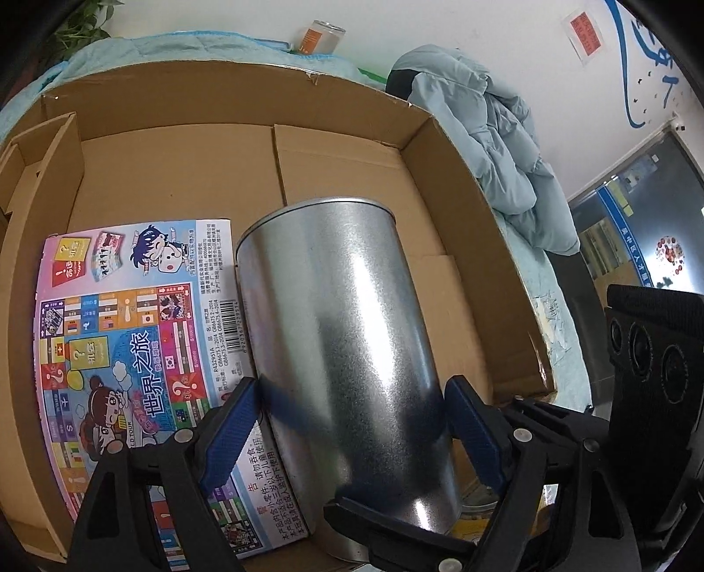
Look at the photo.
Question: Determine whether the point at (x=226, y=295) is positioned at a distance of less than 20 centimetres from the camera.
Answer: yes

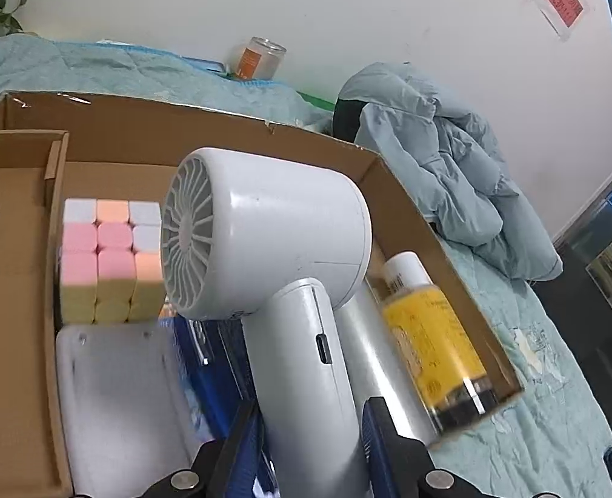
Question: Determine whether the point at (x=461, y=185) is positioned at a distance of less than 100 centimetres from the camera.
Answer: yes

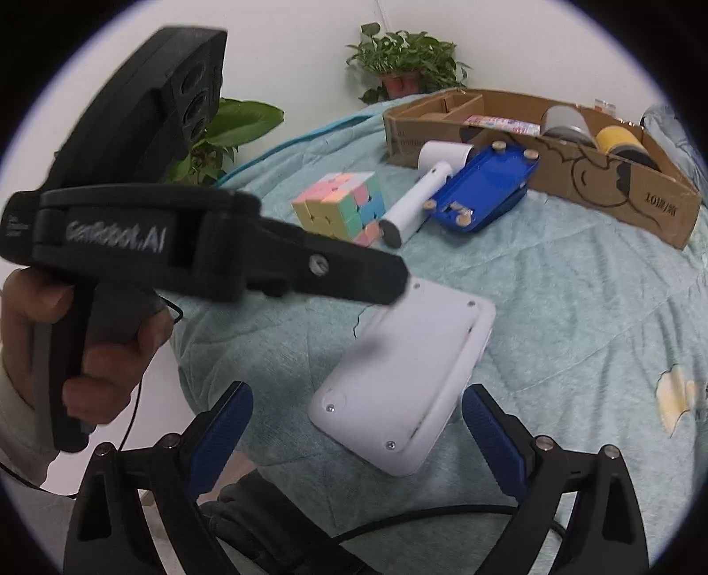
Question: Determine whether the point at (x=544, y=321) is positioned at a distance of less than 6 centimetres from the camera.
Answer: no

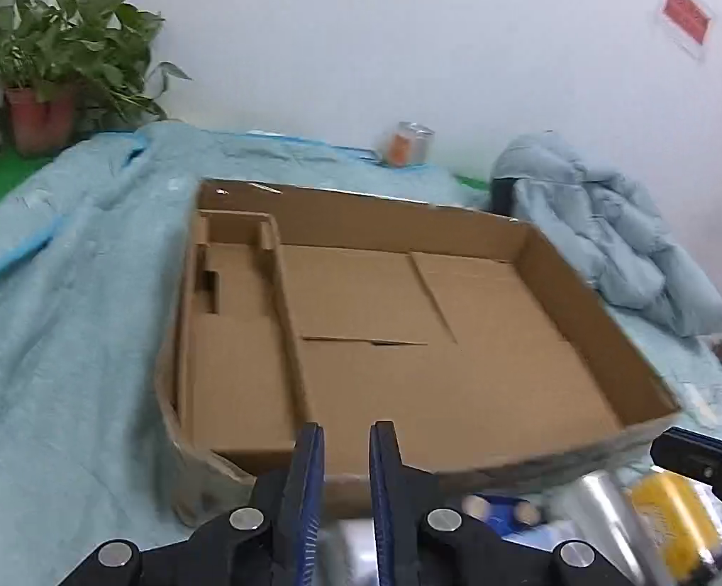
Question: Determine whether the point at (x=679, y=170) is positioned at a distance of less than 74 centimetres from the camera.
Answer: no

